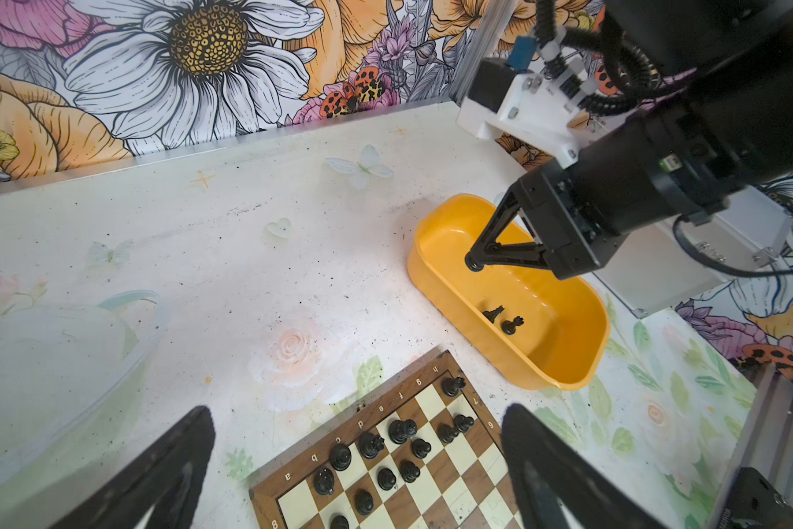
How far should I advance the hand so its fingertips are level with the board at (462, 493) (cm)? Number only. 9.4
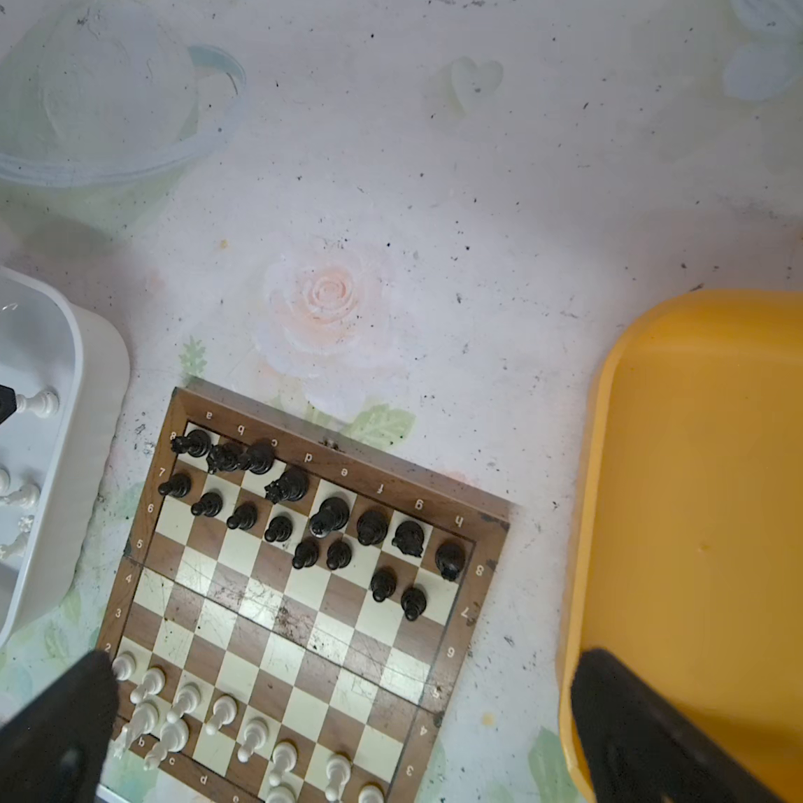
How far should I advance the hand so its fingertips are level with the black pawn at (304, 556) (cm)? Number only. 16.2
